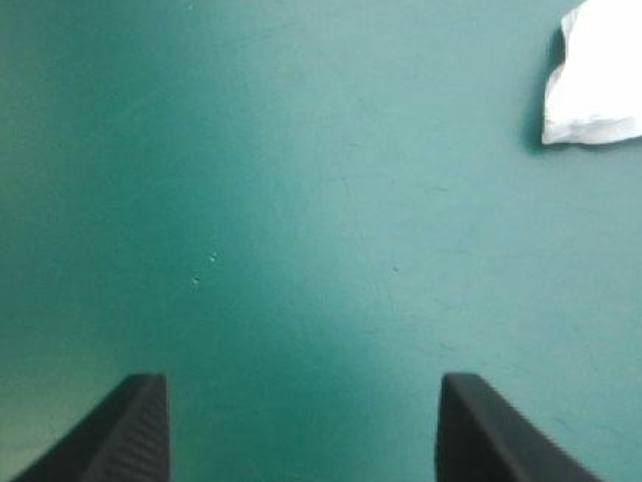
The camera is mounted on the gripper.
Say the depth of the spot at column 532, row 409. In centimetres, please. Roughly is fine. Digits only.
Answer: 33
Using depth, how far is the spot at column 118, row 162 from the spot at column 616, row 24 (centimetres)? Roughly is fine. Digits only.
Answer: 25
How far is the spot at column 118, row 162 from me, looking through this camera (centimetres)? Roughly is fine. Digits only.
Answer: 36
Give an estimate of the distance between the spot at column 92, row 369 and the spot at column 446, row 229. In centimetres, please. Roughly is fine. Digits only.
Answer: 18
